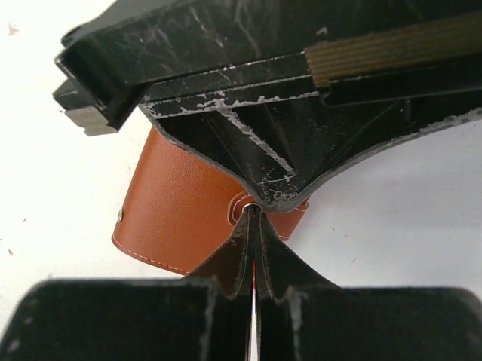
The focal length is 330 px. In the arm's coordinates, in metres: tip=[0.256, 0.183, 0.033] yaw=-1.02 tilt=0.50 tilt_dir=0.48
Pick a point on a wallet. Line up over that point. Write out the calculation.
Wallet: at (185, 201)
Going straight down, the gripper lands at: (252, 196)
Gap right in the image ≈ -0.031 m
Gap up in the image ≈ 0.007 m
Image right, in the arm's axes = (cos(yaw), sin(yaw)) = (cos(-1.02), sin(-1.02)) = (0.523, -0.852)
Image up, in the arm's axes = (-sin(yaw), cos(yaw)) = (0.852, 0.523)
Move = gap right · image right + gap up · image up = -0.031 · (0.523, -0.852) + 0.007 · (0.852, 0.523) = (-0.010, 0.030) m
New position = tip + move = (0.256, 0.183) + (-0.010, 0.030) = (0.246, 0.213) m
Length of the move = √((-0.010)² + 0.030²) = 0.032 m
Lined up to begin with (within 0.02 m)? 0.032 ≥ 0.02, so no
